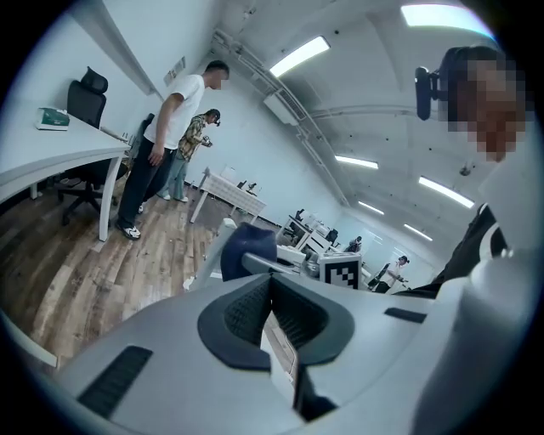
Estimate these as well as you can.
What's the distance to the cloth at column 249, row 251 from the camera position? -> 20.6 centimeters
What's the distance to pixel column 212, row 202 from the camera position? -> 291.2 centimeters
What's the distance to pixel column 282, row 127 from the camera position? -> 328.1 centimeters
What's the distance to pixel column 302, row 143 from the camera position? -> 344.1 centimeters
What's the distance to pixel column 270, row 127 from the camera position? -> 315.0 centimeters
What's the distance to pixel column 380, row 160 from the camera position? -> 288.6 centimeters
